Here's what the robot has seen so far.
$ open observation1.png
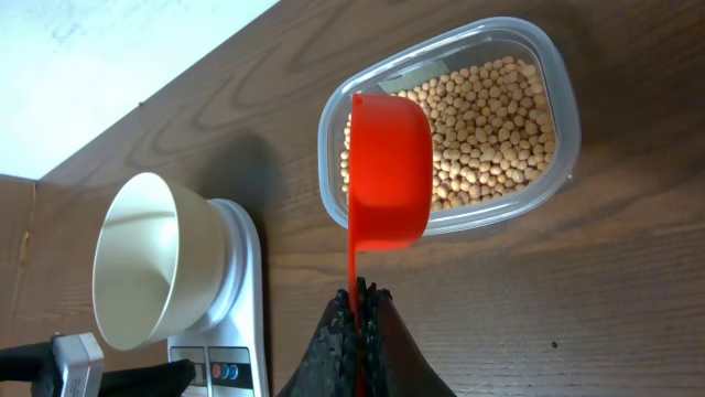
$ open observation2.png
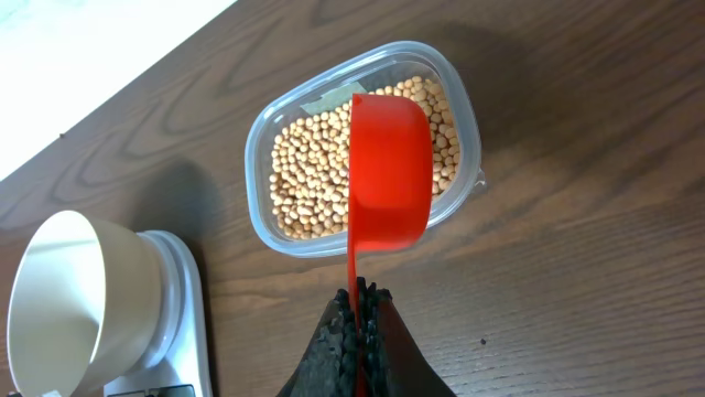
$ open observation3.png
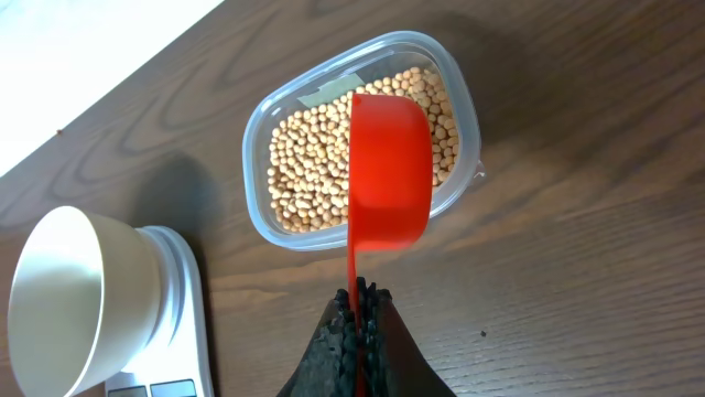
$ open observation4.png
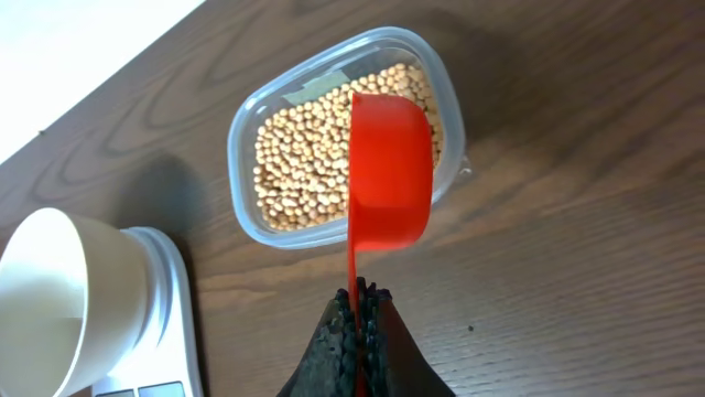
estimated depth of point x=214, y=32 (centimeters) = 40
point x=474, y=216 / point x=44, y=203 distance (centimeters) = 62
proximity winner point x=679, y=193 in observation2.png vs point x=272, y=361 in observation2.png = point x=679, y=193 in observation2.png
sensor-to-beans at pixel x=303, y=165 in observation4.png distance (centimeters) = 25
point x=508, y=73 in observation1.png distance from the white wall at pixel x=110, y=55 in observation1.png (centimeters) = 54
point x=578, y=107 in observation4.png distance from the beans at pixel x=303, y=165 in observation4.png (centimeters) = 18
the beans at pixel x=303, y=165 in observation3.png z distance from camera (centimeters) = 26
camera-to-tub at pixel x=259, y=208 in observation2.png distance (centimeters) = 25
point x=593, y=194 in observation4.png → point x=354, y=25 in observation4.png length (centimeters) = 23
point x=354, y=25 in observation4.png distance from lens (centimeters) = 32
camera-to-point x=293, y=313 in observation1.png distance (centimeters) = 34
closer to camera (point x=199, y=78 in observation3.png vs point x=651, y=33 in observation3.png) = point x=651, y=33 in observation3.png
